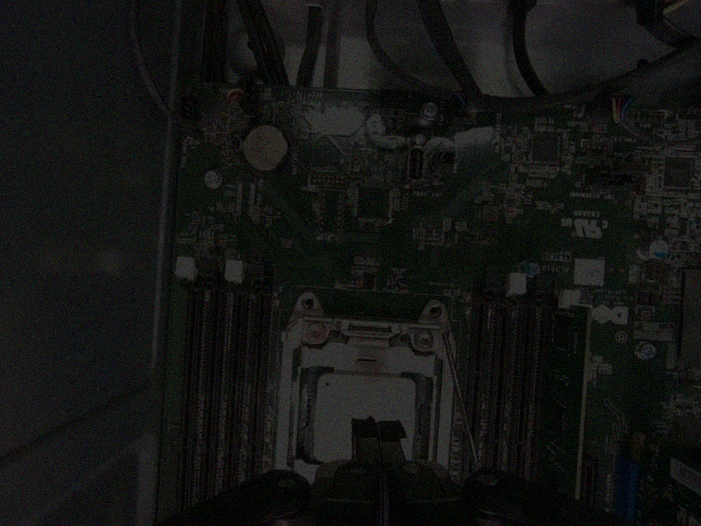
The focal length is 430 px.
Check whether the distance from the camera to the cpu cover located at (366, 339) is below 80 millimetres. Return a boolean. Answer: False
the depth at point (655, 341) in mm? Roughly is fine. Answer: ~187 millimetres.
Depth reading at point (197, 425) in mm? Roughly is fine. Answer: ~193 millimetres.
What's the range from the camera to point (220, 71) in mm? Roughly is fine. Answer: ~209 millimetres.
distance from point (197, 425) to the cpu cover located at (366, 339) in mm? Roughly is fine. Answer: ~86 millimetres.
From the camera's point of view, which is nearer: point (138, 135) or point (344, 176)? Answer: Point (138, 135).
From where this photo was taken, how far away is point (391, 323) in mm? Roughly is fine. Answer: ~186 millimetres.
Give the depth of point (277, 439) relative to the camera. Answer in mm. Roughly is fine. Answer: ~191 millimetres.
